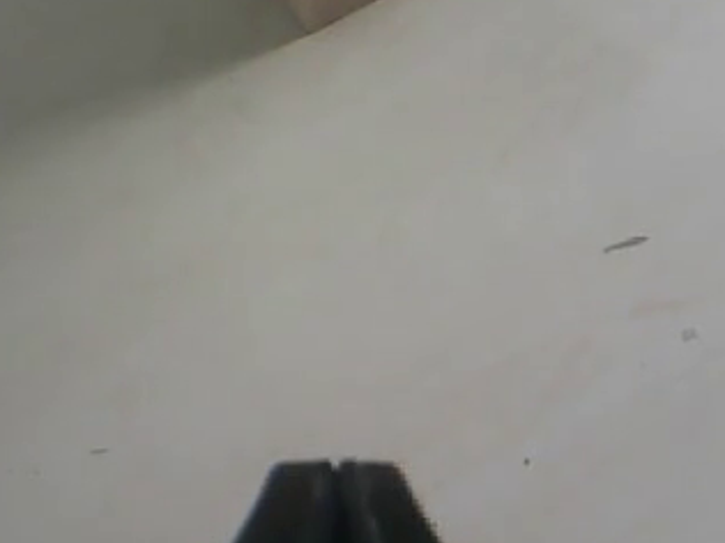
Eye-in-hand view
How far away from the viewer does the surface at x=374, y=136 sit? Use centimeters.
It's 35.2 cm away.
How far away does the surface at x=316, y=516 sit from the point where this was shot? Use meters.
0.102 m or so.
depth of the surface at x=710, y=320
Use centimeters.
It's about 32.9 cm away.
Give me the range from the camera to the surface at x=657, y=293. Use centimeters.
33.2 cm from the camera.
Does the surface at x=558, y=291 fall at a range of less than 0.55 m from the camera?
yes
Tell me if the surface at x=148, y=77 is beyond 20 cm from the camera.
yes
